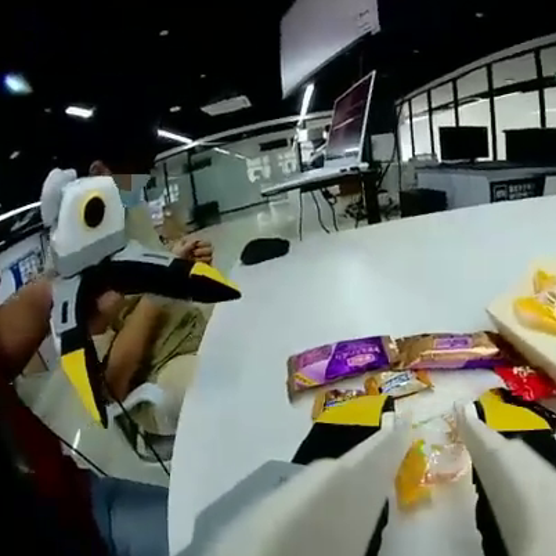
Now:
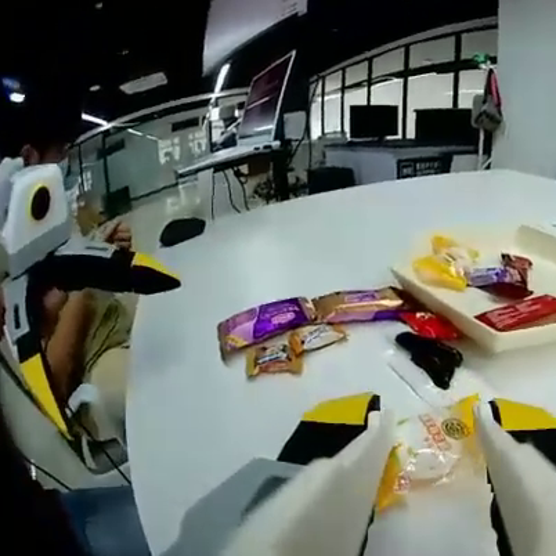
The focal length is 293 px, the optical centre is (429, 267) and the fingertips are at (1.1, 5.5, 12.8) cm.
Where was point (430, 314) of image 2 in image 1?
[529, 369]
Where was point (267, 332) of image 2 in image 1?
[341, 374]
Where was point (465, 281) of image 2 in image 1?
out of view
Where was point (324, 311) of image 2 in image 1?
[408, 357]
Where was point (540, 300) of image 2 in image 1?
out of view
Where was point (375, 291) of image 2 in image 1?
[468, 335]
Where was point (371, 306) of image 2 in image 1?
[462, 354]
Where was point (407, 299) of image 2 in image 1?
[503, 347]
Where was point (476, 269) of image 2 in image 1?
out of view
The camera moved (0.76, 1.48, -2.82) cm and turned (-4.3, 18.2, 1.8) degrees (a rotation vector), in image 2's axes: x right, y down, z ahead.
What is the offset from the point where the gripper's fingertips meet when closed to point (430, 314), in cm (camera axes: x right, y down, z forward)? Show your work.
Match in image 1: (529, 369)
Lens distortion: too large to triangulate
Depth by eye ≈ 21.2 cm
Right of the camera = (x - centre x) × depth / focal length = (430 - 429) × 21.2 / 293 = 0.1 cm
Down from the camera = (y - centre y) × depth / focal length = (314 - 267) × 21.2 / 293 = 3.4 cm
From the fingertips = (right, down, depth) - fingertips = (0.1, 3.4, 21.2) - (1.1, 5.5, 12.8) = (-1.0, -2.1, 8.4) cm
Would closing now pinch that exact spot? no
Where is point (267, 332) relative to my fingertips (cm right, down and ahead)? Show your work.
Match in image 1: (341, 374)
Lens distortion: large, but it mostly cancels out here
With the camera's turn undone = (341, 374) rotated by (4.3, -18.2, -1.8) degrees = (233, 369)
Parallax in y = 369 - 332 = 37 px
Pixels from centre = 369 - 267 = 102 px
Depth = (focal length × move down - pixels from centre × move ahead) / parallax = (293 × 1.48 - 102 × (-2.82)) / 37 = (433.64 - (-287.64)) / 37 = 721.28 / 37 = 19.5 cm
Right of the camera ≈ -12.4 cm
Down from the camera ≈ 4.9 cm
From the fingertips = (right, down, depth) - fingertips = (-12.4, 4.9, 19.5) - (1.1, 5.5, 12.8) = (-13.5, -0.6, 6.7) cm
Would closing now pinch that exact spot? no
